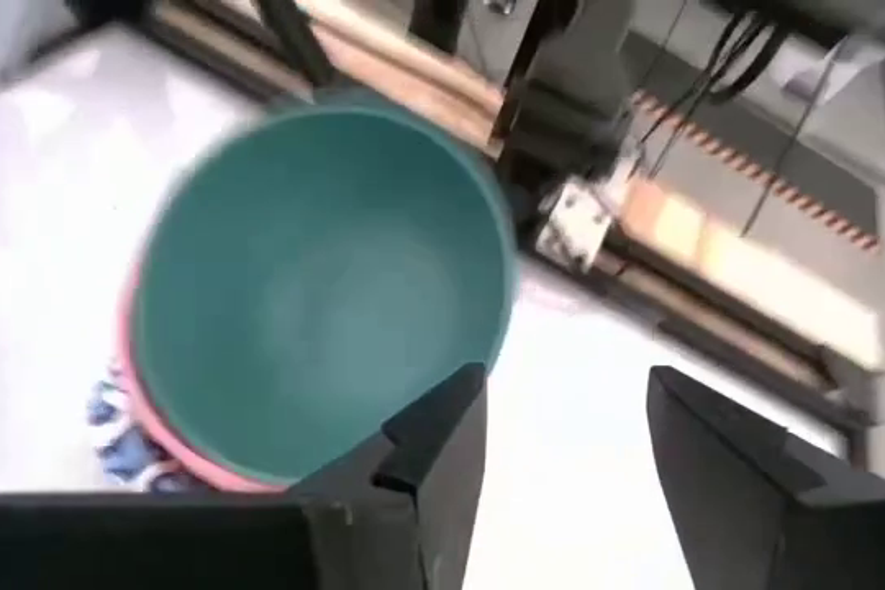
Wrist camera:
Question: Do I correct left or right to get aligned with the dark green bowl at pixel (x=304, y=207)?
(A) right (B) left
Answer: B

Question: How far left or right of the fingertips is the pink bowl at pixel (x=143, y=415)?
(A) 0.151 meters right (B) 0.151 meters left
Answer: B

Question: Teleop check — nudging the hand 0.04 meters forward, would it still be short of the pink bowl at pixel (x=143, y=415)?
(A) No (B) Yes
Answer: B

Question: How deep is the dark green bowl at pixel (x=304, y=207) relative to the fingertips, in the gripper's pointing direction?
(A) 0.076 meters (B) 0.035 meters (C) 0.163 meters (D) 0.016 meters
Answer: C

